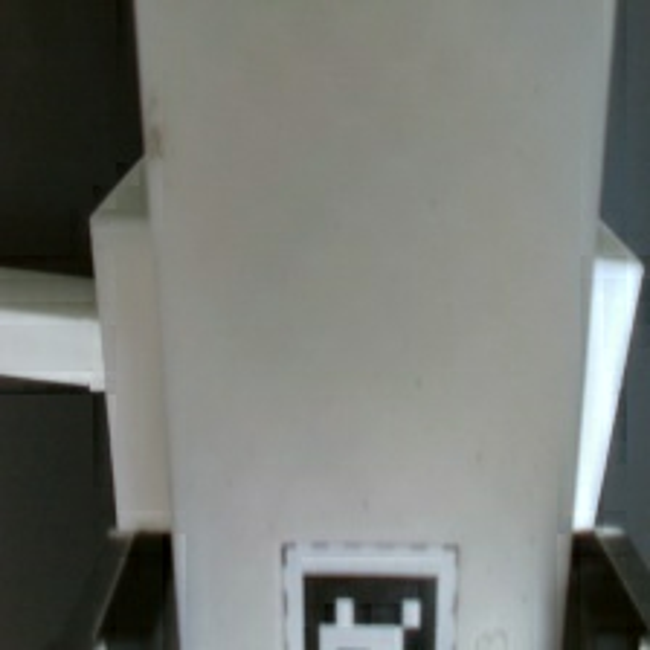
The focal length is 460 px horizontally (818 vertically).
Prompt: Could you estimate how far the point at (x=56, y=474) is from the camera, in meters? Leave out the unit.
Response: 0.260

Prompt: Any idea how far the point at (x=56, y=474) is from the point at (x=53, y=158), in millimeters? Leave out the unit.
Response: 101

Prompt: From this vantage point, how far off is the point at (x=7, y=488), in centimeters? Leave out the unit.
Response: 26.3

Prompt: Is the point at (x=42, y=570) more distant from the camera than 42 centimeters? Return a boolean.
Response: false

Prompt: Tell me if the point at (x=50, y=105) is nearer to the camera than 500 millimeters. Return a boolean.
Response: true

